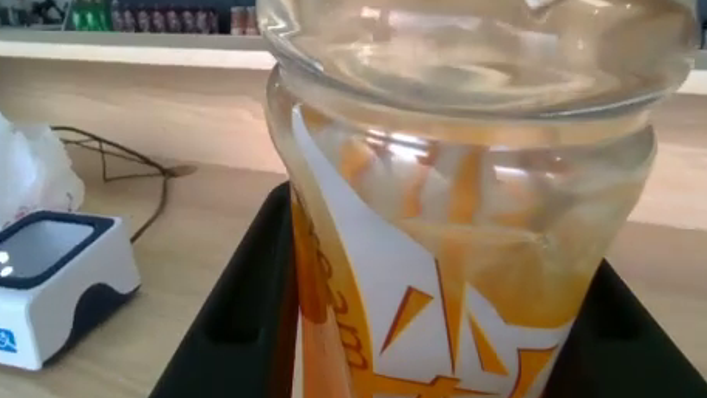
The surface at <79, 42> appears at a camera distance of 674 millimetres.
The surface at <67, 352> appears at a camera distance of 391 millimetres.
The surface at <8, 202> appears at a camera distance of 509 millimetres.
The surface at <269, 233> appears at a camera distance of 103 millimetres.
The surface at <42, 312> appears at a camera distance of 355 millimetres.
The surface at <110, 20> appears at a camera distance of 2145 millimetres.
